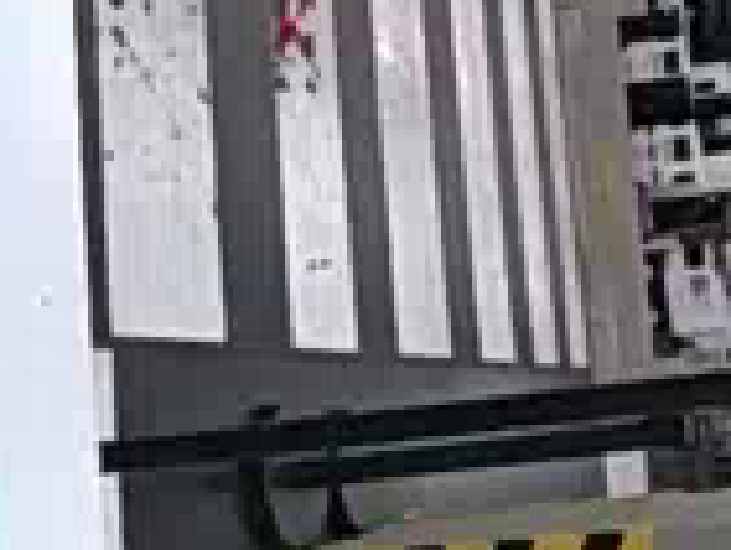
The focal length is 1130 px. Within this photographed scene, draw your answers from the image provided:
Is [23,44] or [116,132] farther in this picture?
[116,132]

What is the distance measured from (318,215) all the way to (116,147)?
0.90 m

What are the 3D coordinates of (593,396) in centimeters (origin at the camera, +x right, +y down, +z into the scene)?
(31.6, 17.0, 153.8)

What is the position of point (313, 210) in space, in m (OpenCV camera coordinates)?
(-0.117, -0.163, 2.924)

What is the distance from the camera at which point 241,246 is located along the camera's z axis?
252.9 cm

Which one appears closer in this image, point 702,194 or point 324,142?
point 324,142

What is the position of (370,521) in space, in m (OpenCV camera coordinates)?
(0.025, 0.641, 2.999)

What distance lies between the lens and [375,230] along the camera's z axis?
3319mm

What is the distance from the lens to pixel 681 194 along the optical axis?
958.4 cm

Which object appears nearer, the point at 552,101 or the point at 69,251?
the point at 69,251

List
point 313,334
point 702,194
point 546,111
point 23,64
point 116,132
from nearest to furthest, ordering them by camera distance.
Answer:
point 23,64 → point 116,132 → point 313,334 → point 546,111 → point 702,194

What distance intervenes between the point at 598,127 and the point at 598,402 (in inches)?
241.54

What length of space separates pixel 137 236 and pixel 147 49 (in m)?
0.37

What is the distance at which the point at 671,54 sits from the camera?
9096mm

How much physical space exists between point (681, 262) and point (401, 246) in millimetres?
6541

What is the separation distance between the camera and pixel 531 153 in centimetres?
555.8

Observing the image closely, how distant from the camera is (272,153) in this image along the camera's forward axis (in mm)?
2715

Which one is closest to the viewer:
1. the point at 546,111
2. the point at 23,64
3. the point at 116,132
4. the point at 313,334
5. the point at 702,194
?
the point at 23,64

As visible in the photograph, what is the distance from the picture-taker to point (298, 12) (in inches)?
116.66

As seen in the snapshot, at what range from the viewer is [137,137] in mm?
2172

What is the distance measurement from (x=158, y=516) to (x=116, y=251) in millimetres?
471

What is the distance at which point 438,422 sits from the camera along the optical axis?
1612 mm

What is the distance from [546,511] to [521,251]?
2609 mm
